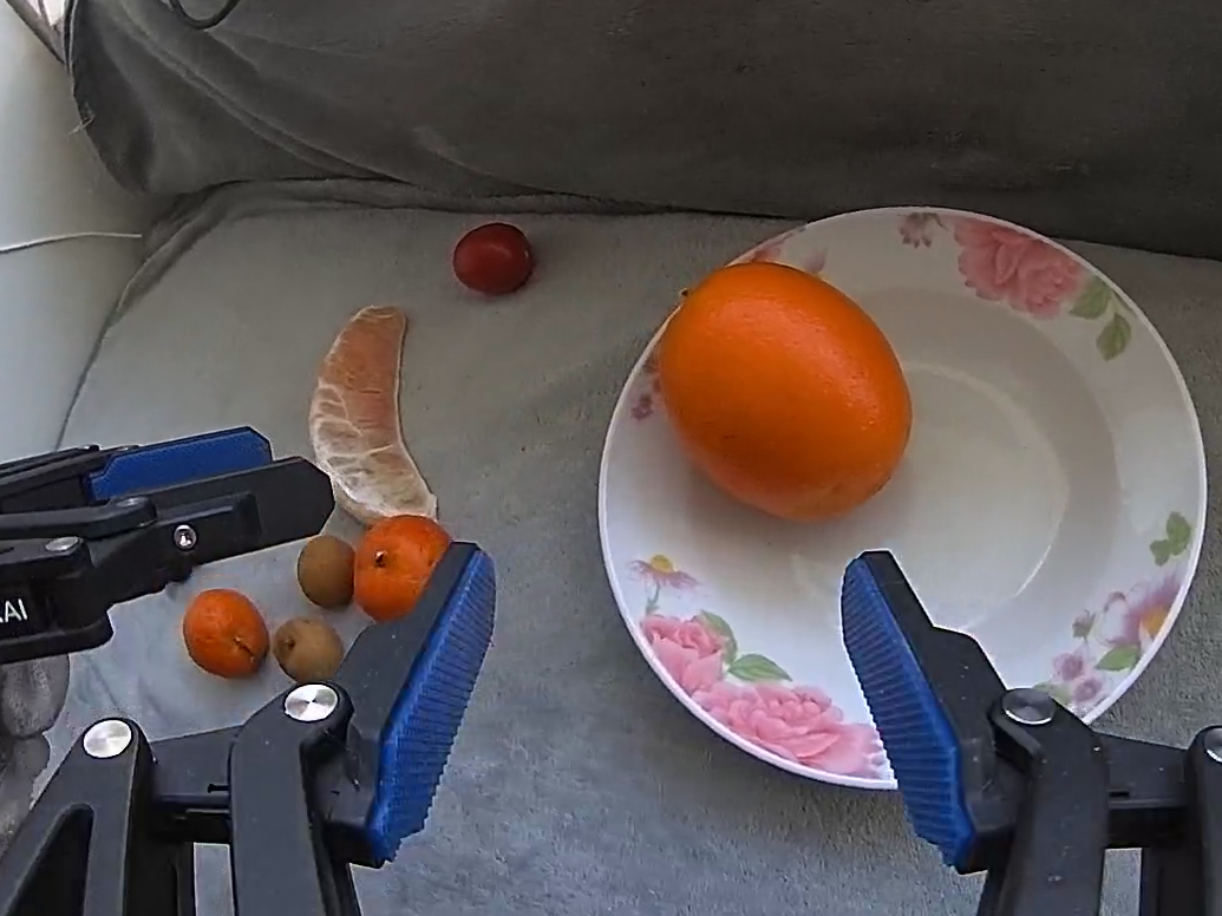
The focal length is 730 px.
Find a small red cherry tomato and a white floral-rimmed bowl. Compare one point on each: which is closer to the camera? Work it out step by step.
Small red cherry tomato: at (489, 257), depth ≈ 29.3 cm
White floral-rimmed bowl: at (1040, 514), depth ≈ 19.5 cm
Compare the depths: 19.5 < 29.3
Closer: white floral-rimmed bowl
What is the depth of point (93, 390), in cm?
38.9
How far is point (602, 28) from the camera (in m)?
0.207
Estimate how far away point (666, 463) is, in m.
0.225
